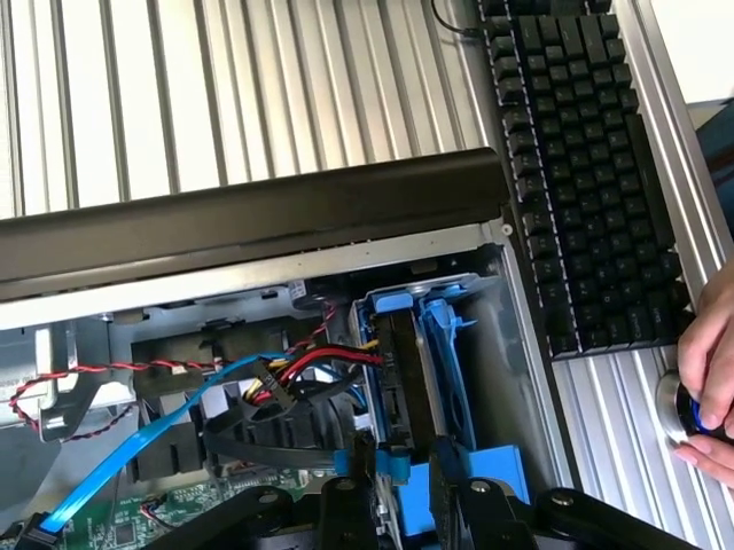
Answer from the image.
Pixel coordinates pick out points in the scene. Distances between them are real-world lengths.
Measure how far the point at (349, 488) and the point at (546, 499) are from each other. A rough figure will do.
4 centimetres.
The keyboard at pixel (585, 171) and the disk at pixel (404, 367): distance? A rough figure will do.
26 centimetres.
Who is nearer to the camera, the disk at pixel (404, 367) or the keyboard at pixel (585, 171)?
The disk.
Between the point at (237, 131) and the point at (290, 371), what's the distance? A rough figure will do.
28 centimetres.
From the camera, how far is the point at (62, 375)? A rough figure will do.
17 centimetres.
For this image, determine the depth of the point at (349, 488). A rough figure will do.
10 centimetres.
Let me know the depth of the point at (290, 371). A rough figure will do.
16 centimetres.
